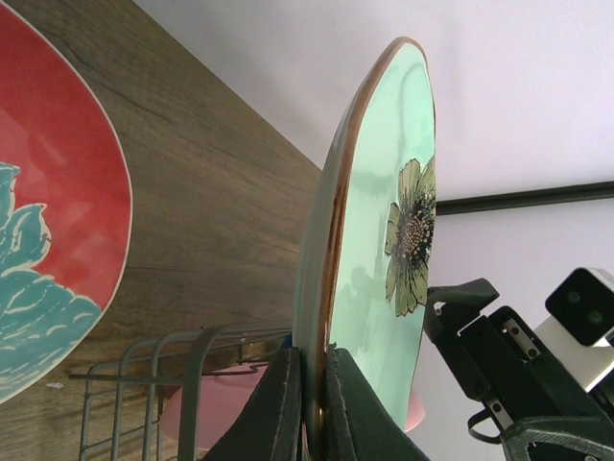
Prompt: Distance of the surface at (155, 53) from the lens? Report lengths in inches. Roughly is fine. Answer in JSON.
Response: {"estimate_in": 13}

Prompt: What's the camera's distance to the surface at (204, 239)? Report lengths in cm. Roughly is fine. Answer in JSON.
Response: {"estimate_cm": 38}

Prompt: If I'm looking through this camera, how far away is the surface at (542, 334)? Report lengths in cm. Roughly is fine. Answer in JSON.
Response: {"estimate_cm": 28}

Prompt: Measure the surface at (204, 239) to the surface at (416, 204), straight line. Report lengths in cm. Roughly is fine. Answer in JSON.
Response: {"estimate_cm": 23}

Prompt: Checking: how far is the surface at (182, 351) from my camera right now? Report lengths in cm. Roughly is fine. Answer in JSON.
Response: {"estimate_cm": 33}

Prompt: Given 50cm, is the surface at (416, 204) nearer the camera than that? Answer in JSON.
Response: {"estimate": true}

